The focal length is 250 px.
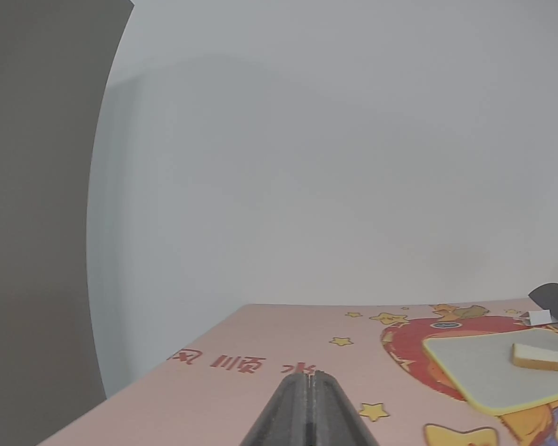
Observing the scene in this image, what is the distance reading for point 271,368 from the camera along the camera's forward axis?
0.286 meters

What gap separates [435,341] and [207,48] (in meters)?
1.008

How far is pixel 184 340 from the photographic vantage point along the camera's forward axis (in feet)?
2.201

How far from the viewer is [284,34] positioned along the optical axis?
0.695 meters

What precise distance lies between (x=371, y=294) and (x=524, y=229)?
20.03 inches

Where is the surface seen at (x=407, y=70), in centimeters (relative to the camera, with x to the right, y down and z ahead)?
(36.7, -46.3, 62.2)

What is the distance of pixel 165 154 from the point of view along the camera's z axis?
2.394 feet

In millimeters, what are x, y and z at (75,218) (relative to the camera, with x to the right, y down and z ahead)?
(-495, -22, 512)

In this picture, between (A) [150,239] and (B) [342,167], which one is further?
(A) [150,239]

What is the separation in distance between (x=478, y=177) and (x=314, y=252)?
0.510 metres

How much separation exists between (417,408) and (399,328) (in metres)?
0.250

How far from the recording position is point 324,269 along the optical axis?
616mm

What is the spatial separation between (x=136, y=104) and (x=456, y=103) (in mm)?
1027

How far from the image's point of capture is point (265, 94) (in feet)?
2.256

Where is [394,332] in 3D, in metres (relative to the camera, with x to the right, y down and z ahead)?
(0.205, 0.193, 0.386)

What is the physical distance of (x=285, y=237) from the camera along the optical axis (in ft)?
2.108

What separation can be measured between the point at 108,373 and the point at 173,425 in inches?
34.18

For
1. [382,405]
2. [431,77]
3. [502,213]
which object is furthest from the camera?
[431,77]

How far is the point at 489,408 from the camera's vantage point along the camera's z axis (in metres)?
0.142

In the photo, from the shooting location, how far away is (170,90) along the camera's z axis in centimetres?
75.0

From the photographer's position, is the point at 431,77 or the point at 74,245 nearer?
the point at 74,245

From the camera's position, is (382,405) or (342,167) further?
(342,167)

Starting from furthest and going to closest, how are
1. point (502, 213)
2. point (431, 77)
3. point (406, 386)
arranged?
point (431, 77), point (502, 213), point (406, 386)
